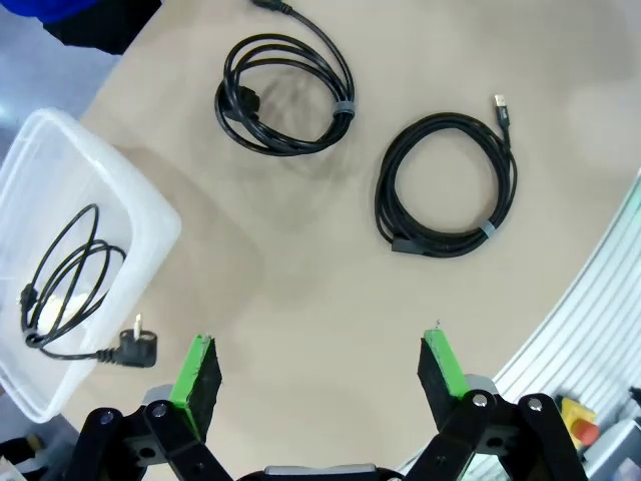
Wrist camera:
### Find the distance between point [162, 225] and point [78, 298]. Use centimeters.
21.2 centimeters

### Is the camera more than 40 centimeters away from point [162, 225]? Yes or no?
no

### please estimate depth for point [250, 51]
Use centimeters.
31.6 centimeters

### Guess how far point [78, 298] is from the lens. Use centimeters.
39.8 centimeters

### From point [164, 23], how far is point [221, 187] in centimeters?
22.9 centimeters

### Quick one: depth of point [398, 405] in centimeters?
38.0 centimeters

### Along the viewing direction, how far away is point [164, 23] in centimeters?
35.9 centimeters

